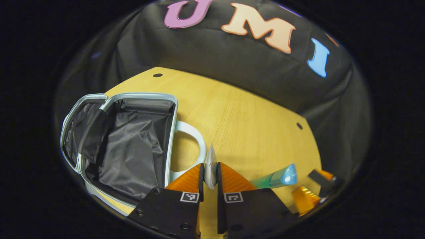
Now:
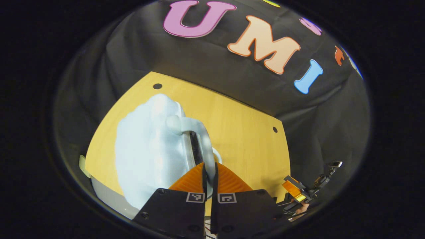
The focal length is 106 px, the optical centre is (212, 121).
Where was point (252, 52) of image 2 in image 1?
[248, 30]
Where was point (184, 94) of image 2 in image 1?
[183, 82]
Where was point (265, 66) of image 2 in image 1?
[268, 44]
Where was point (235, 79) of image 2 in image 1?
[240, 62]
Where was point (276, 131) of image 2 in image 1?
[301, 128]
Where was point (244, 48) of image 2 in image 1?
[238, 27]
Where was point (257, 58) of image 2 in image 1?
[256, 36]
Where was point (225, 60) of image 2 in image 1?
[223, 42]
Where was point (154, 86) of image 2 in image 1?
[154, 75]
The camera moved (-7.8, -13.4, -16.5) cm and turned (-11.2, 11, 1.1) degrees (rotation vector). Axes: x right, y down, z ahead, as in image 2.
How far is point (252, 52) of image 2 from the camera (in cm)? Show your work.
Match in image 1: (248, 30)
Lens distortion: too large to triangulate
Depth by eye ≈ 37.6 cm
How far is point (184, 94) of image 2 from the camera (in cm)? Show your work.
Match in image 1: (183, 82)
Lens distortion: too large to triangulate
Depth by eye ≈ 56.3 cm
